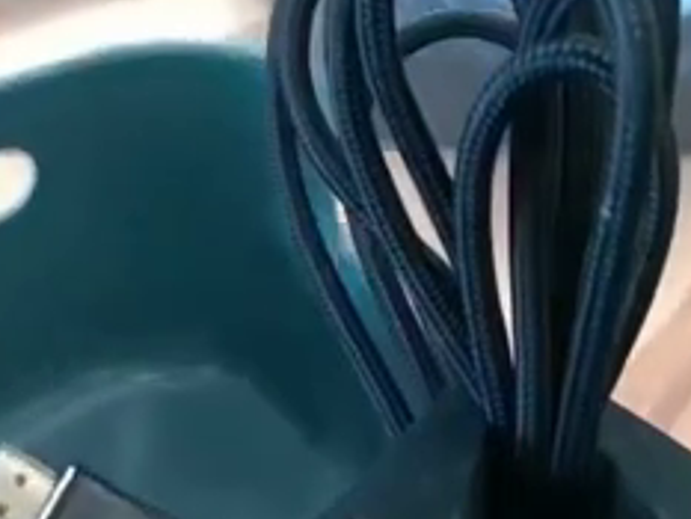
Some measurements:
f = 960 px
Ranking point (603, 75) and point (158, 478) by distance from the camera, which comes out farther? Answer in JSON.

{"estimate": "point (158, 478)"}

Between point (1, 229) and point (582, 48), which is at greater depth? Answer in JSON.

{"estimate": "point (1, 229)"}

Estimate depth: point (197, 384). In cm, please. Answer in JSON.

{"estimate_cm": 21.8}

